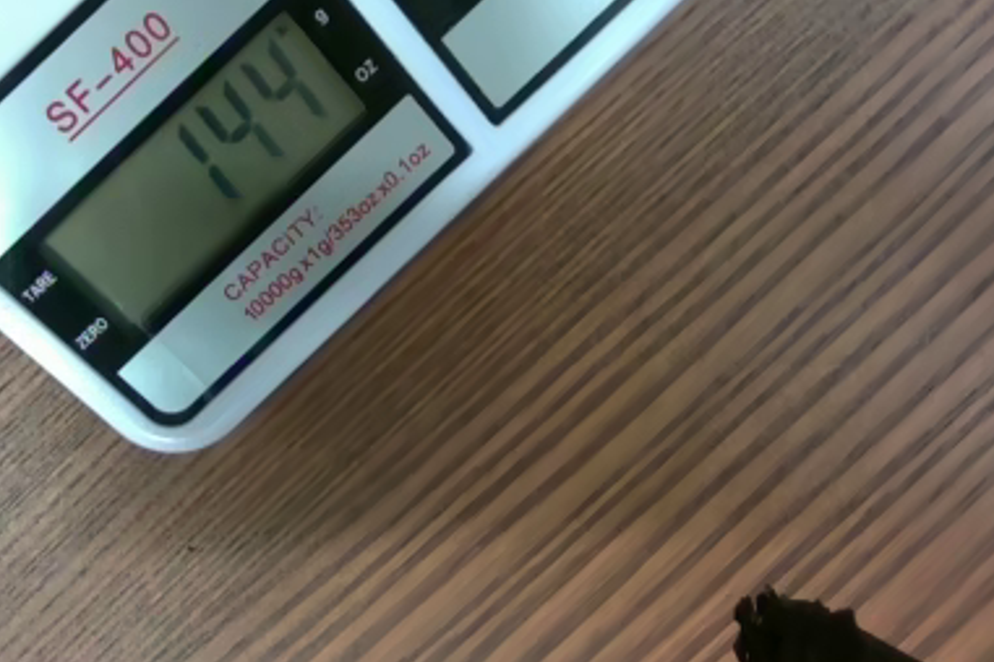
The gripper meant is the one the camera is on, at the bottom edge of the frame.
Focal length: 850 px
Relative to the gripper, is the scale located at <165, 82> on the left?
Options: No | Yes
Yes
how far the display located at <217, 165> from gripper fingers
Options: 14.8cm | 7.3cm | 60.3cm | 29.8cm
7.3cm
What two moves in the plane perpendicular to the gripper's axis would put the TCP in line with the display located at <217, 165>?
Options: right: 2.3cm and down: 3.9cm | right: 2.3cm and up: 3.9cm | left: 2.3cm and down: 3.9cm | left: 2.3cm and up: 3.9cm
left: 2.3cm and up: 3.9cm
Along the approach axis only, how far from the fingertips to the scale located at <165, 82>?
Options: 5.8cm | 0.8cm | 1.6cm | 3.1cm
5.8cm
